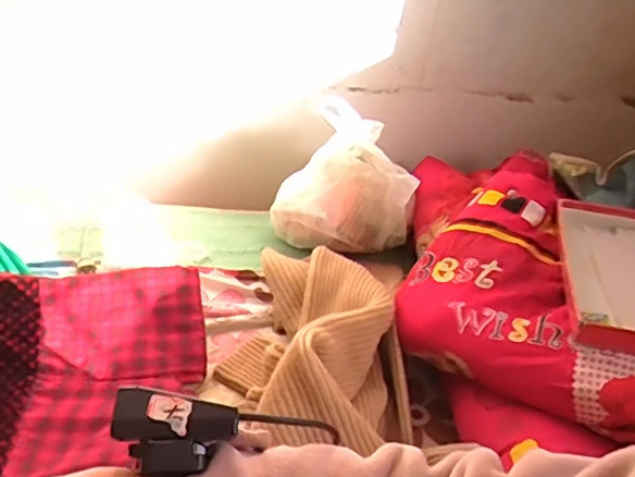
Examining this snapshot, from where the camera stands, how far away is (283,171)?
52.36 inches

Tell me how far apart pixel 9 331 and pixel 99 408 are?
16.5 cm

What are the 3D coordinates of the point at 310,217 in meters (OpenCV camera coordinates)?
(-0.012, -0.034, 0.993)

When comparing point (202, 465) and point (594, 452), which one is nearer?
point (202, 465)

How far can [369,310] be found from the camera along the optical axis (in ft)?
2.559

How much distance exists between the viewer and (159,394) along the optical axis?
345 millimetres

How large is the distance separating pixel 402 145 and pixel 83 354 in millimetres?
909

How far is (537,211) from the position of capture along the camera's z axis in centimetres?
87.3

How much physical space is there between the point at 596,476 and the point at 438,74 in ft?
3.264

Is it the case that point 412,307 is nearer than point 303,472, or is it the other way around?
point 303,472

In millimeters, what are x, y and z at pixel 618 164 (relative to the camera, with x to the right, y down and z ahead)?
(453, -111, 955)

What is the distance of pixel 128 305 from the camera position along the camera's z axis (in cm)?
83.5

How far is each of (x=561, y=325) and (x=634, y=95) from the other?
0.977 metres

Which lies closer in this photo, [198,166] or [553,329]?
[553,329]

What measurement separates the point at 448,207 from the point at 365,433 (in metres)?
0.492

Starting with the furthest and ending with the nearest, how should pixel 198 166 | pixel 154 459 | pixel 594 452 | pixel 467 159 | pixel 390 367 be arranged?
pixel 467 159 > pixel 198 166 > pixel 390 367 > pixel 594 452 > pixel 154 459

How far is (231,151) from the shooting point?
1334 millimetres

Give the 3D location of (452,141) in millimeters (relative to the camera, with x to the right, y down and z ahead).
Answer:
(308, -222, 1424)

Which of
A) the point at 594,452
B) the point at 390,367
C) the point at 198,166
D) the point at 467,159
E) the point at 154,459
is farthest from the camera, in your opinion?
the point at 467,159

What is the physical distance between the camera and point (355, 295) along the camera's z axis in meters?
0.846

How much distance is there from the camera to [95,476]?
1.072ft

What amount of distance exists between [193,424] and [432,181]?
0.842 metres

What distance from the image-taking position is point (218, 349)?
2.830 feet
